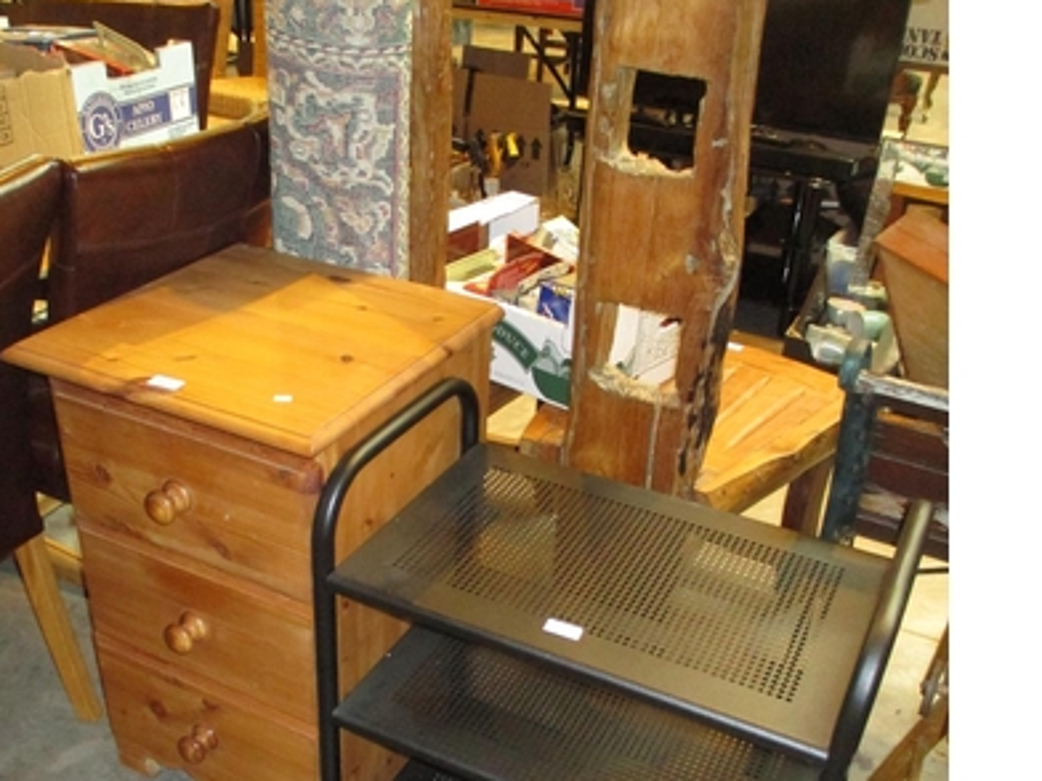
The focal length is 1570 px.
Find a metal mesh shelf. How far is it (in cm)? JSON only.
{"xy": [633, 591], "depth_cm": 189.4}
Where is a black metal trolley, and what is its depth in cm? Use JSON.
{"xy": [602, 715], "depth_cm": 203.8}
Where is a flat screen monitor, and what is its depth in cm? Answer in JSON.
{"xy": [825, 33], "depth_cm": 354.2}
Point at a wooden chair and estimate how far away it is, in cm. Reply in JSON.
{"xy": [1, 399], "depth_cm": 220.6}
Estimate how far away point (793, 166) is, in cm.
365.4
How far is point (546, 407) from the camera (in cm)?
251.2
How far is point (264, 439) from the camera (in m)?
1.88
